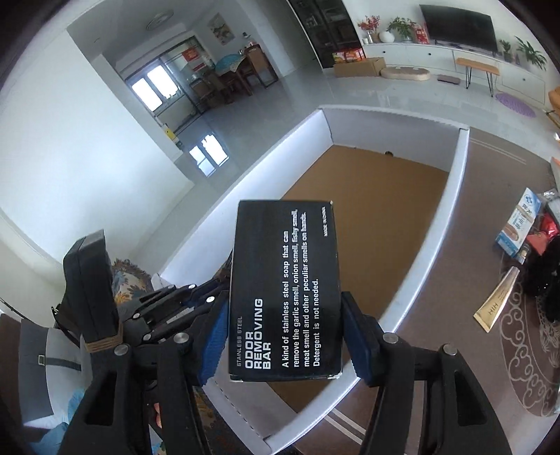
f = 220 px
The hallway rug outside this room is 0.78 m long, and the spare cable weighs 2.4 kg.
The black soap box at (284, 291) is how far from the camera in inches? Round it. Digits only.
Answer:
4
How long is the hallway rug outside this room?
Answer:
The hallway rug is 0.78 m long.
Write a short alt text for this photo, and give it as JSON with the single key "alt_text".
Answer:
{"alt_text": "A black gripper holds a black box with white lettering over a white bin with a brown bottom, in a room seen from above."}
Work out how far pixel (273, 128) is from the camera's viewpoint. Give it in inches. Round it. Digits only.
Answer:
81
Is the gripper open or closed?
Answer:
The gripper is closed around an object.
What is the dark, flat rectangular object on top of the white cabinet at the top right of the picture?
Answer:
It is a television.
